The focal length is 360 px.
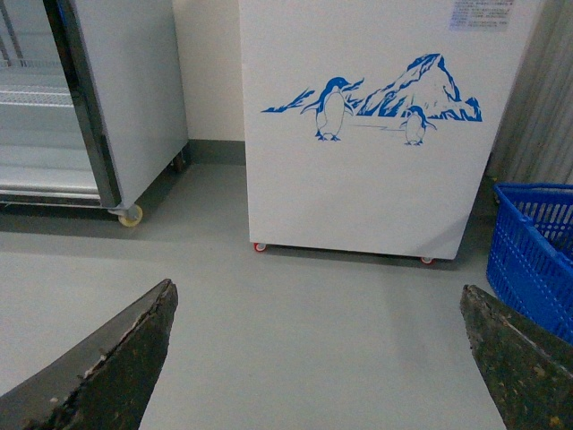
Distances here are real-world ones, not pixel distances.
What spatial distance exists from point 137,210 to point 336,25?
0.71 m

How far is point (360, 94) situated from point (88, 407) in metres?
0.69

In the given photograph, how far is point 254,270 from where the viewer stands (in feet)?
2.92

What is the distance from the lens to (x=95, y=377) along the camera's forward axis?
65 millimetres

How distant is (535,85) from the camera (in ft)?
3.39

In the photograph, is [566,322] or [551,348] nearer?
[551,348]

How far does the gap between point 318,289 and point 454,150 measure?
421mm

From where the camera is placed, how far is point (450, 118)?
0.68 meters

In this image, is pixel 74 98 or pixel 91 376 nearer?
pixel 91 376

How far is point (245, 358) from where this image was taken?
699mm

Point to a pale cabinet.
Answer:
(126, 90)

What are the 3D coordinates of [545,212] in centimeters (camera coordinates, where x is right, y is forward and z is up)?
(60.4, 82.5, 1.7)

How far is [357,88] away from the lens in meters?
0.67

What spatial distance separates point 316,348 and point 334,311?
0.337 ft

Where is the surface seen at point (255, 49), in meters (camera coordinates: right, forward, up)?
(-0.057, 0.657, 0.314)

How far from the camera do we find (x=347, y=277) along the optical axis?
0.88 m

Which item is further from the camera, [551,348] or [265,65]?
[265,65]

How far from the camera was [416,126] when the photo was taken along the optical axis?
694 mm
